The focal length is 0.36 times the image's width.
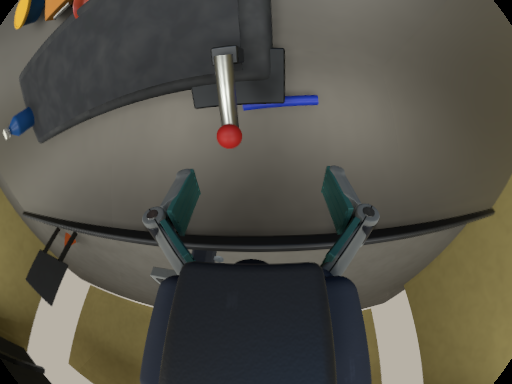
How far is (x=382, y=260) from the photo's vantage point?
245.6cm

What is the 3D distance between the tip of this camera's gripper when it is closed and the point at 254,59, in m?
0.163

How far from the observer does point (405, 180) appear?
0.334 meters

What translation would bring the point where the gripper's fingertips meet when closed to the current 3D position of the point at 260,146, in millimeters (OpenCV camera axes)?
(5, -67, 167)

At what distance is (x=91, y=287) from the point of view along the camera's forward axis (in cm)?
626.5

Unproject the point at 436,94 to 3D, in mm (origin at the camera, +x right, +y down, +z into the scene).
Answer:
(349, -188, 194)

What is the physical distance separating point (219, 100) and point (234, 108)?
0.016m

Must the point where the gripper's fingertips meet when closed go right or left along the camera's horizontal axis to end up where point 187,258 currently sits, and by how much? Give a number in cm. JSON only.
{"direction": "left", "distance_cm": 3.5}

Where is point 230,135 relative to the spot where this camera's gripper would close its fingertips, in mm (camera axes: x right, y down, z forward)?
(-27, -43, 29)

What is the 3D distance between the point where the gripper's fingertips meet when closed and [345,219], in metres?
0.067

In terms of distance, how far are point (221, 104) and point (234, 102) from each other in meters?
0.012

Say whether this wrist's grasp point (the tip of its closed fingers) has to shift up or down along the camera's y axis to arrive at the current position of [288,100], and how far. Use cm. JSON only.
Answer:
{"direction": "up", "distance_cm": 12.0}

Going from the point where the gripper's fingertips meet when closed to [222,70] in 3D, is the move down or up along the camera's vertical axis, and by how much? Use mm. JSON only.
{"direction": "up", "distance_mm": 97}

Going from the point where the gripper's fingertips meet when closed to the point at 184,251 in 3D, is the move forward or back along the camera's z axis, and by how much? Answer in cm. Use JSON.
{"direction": "back", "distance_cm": 5.9}

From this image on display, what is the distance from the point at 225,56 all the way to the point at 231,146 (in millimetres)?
86

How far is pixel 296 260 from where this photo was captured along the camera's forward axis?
7.536 feet

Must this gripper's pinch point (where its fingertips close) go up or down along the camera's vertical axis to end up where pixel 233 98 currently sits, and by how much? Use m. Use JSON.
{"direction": "up", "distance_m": 0.078}

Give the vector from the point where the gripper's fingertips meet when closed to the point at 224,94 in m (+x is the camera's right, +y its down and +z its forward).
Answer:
(-0.032, -0.079, 0.014)

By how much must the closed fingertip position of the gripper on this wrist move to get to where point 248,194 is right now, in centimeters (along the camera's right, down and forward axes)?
(-1.8, 1.5, 23.9)

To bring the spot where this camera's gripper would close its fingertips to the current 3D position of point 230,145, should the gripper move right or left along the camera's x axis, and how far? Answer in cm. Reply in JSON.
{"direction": "left", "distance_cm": 2.8}
